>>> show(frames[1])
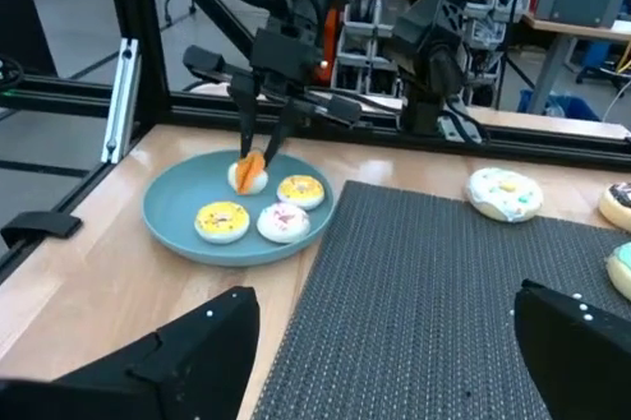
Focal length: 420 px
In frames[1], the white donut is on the right.
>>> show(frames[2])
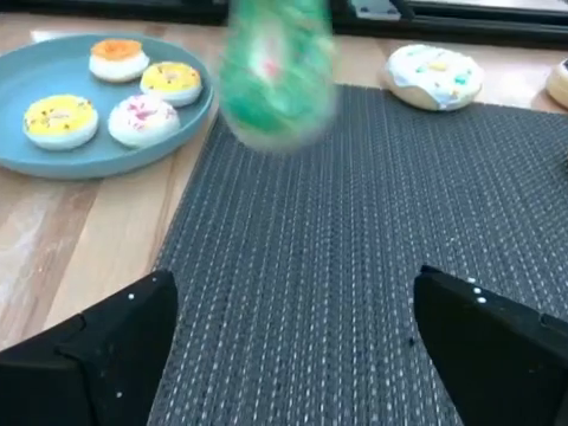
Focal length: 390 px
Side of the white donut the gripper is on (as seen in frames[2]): left
